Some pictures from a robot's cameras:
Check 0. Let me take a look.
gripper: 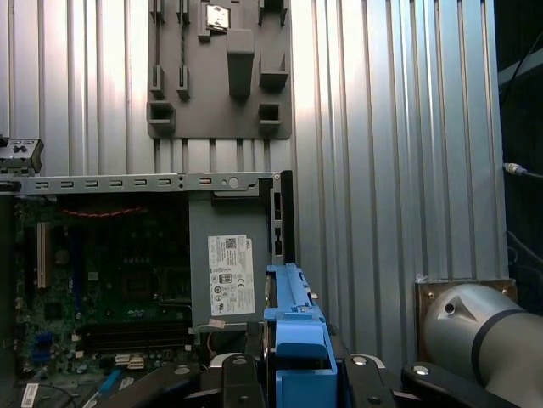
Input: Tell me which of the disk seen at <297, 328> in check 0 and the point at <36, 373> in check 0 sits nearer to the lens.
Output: disk seen at <297, 328> in check 0
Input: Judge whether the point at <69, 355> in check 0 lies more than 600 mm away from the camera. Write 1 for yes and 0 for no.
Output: 0
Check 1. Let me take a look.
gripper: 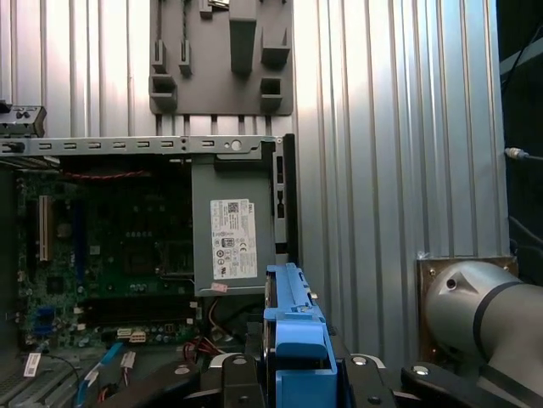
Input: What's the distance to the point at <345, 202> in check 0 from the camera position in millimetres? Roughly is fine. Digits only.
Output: 507
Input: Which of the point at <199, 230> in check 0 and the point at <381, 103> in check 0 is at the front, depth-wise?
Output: point at <199, 230> in check 0
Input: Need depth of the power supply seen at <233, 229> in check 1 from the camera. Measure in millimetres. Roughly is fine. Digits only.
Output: 331
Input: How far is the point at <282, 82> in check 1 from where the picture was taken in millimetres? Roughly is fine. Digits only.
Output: 458
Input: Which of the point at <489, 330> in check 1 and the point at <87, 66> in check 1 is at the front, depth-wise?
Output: point at <489, 330> in check 1
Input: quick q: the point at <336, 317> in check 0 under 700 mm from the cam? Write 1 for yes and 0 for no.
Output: 1
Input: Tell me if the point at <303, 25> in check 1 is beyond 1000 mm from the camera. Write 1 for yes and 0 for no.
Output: 0
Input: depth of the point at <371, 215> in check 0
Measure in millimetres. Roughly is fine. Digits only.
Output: 509
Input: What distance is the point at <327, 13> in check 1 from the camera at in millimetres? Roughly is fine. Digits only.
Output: 516
